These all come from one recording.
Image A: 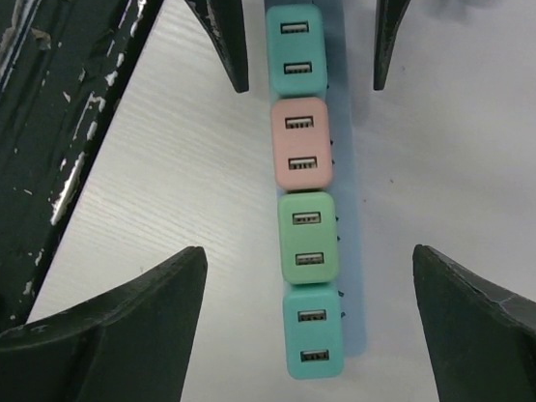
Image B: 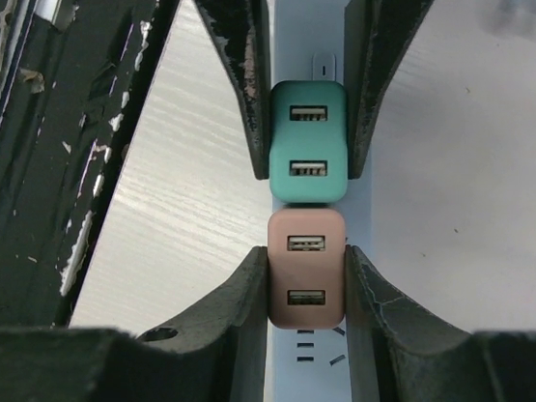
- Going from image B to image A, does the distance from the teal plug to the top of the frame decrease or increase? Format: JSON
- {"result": "increase"}
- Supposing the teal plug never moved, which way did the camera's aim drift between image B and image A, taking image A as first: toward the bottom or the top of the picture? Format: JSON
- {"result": "the bottom"}
